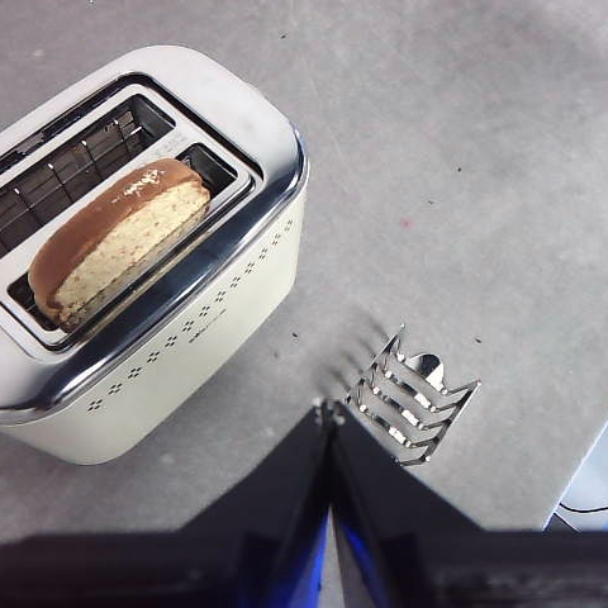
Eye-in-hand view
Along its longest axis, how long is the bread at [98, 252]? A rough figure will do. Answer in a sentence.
At full length, the bread at [98, 252] measures close to 102 millimetres.
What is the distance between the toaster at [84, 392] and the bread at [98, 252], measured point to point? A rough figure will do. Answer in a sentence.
Measured in 3D, the distance from the toaster at [84, 392] to the bread at [98, 252] is 77 millimetres.
